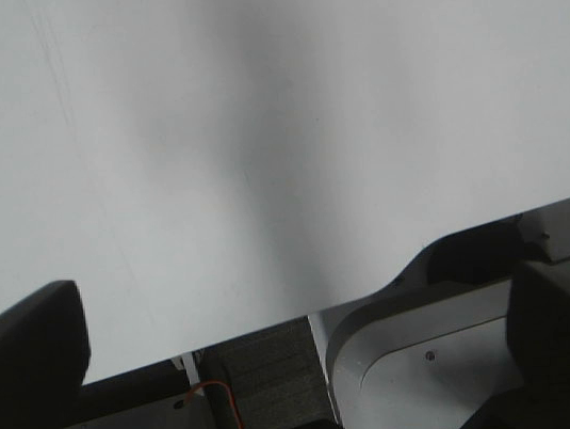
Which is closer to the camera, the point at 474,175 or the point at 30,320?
the point at 30,320

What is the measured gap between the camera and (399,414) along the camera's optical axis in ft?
1.878

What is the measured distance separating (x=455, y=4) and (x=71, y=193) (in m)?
0.248

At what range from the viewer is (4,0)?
279mm

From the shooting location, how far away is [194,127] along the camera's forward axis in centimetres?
30.4

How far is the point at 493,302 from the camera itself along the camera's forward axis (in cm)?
57.3

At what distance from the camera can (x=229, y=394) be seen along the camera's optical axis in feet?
4.267

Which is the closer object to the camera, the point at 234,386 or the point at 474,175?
the point at 474,175

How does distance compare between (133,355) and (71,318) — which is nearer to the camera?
(71,318)

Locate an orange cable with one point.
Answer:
(232, 404)

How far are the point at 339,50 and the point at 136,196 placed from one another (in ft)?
0.478

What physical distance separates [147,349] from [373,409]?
31.9cm

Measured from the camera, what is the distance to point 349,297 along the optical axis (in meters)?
0.337

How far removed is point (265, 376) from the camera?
1.315 meters

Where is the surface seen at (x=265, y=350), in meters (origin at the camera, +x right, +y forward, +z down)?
(-0.046, 1.297, 0.326)

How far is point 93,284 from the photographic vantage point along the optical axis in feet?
1.052

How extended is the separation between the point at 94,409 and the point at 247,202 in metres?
1.127

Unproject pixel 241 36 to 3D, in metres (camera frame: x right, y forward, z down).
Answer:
(-0.025, 0.294, -0.101)
